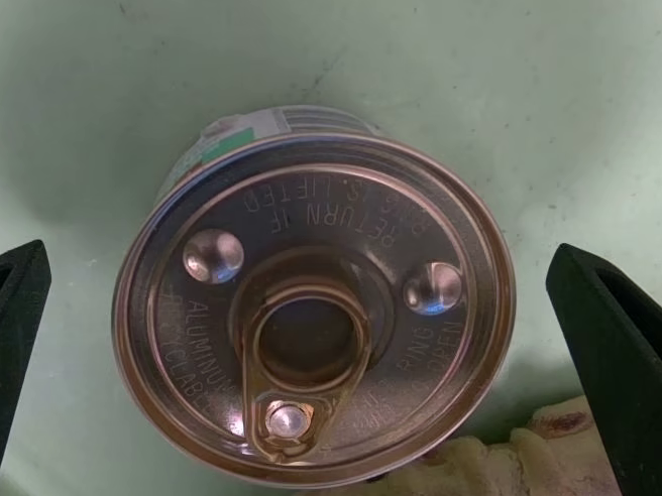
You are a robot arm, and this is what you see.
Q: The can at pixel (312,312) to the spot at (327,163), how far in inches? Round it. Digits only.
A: 1
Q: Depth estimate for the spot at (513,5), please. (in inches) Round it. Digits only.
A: 5
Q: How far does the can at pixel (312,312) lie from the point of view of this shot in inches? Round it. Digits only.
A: 4
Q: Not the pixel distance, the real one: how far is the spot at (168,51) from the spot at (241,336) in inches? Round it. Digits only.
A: 2
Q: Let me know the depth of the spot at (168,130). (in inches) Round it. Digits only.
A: 5
